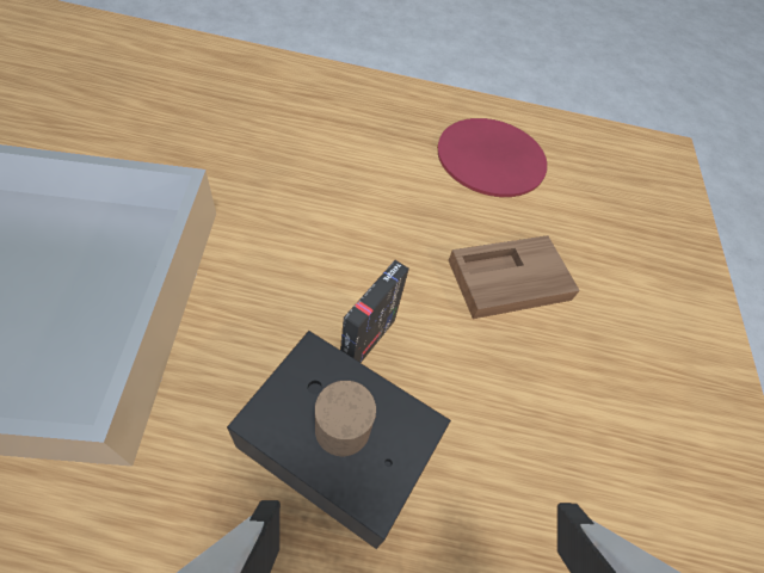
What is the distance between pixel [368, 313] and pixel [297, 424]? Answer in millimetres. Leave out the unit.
68
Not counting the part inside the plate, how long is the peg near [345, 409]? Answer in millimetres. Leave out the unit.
28
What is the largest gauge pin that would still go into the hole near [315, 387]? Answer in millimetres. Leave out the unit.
8
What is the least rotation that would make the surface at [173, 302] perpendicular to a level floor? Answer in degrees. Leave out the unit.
0
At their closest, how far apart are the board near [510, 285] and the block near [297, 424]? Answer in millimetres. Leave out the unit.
89
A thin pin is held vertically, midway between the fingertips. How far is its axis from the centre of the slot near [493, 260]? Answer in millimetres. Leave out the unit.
211
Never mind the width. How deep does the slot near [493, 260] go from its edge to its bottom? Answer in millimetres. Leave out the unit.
9
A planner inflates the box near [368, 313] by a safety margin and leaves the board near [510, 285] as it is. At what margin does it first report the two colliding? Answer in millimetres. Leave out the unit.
55
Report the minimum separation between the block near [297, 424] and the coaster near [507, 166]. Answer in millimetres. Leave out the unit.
205
